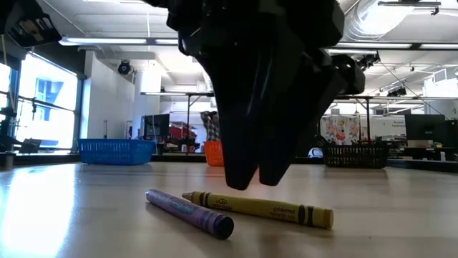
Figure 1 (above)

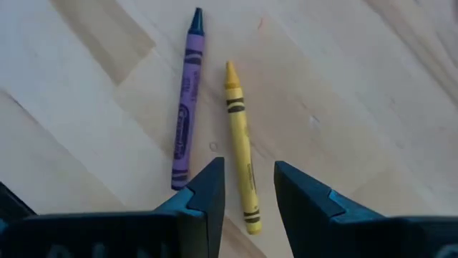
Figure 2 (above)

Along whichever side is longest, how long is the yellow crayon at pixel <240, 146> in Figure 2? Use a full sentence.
Measured end to end, the yellow crayon at pixel <240, 146> in Figure 2 is approximately 9.4 centimeters.
